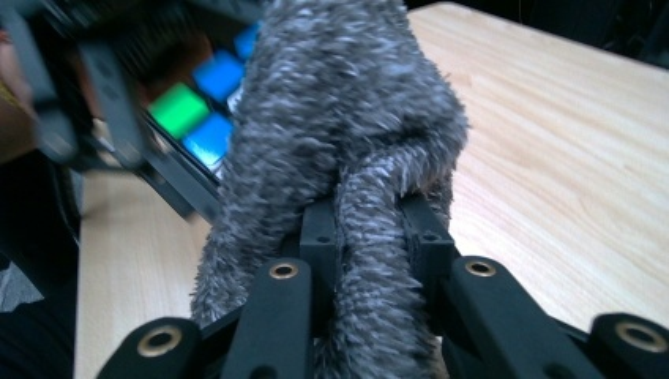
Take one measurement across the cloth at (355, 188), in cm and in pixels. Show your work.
True span ~ 6.6 cm
Opposite edges: (224, 173), (450, 200)
Span in the image = sqrt((450 - 224)**2 + (200 - 173)**2) = 228 px
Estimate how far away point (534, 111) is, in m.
0.345
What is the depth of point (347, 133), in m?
0.088
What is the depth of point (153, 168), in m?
0.119
